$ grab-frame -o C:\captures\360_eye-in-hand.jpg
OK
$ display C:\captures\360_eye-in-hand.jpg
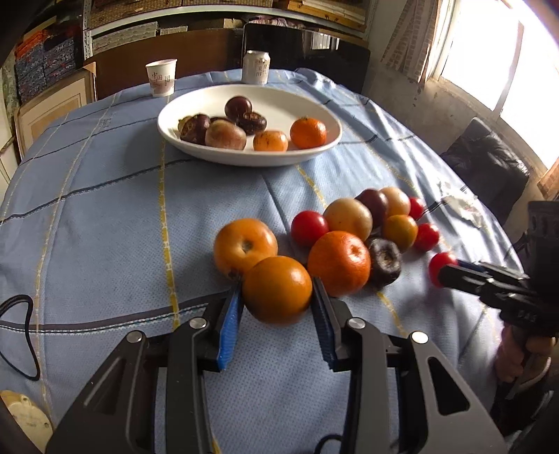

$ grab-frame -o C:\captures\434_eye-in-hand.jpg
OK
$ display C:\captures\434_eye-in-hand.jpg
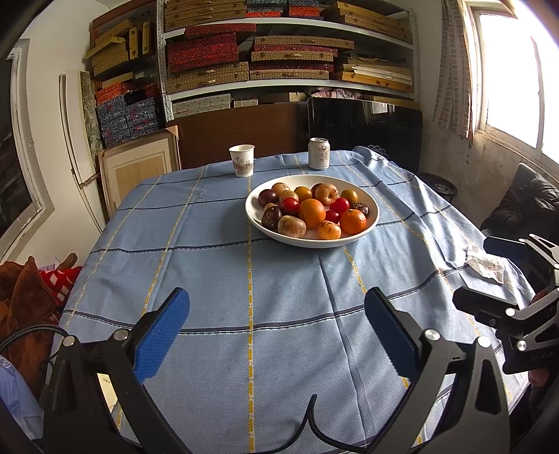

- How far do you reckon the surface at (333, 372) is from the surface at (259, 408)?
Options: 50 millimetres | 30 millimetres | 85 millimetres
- 85 millimetres
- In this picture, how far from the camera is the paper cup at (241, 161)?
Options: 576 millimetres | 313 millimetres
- 576 millimetres
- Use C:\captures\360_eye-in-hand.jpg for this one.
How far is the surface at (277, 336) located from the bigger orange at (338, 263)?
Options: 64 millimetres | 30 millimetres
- 64 millimetres
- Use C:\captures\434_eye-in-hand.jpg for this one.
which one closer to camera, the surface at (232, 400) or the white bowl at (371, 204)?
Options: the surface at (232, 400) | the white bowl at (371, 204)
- the surface at (232, 400)
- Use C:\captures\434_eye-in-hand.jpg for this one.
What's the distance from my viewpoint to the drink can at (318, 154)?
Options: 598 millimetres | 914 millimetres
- 598 millimetres
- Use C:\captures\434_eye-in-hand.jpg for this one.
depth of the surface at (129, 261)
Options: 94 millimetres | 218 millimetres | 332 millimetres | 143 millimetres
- 332 millimetres
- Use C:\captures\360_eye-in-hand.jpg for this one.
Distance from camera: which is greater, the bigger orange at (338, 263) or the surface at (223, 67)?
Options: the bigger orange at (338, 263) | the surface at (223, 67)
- the surface at (223, 67)
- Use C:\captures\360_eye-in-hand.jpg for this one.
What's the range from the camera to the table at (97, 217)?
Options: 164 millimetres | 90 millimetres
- 164 millimetres
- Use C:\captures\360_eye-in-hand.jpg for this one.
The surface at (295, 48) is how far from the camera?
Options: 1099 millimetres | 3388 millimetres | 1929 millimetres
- 1929 millimetres
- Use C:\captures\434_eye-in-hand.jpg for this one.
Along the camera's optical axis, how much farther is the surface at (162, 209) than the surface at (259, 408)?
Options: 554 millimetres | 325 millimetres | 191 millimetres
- 325 millimetres
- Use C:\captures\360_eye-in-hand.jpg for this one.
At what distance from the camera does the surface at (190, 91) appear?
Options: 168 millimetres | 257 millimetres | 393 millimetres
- 393 millimetres
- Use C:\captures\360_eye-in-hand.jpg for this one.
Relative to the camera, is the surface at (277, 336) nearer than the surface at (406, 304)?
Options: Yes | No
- Yes
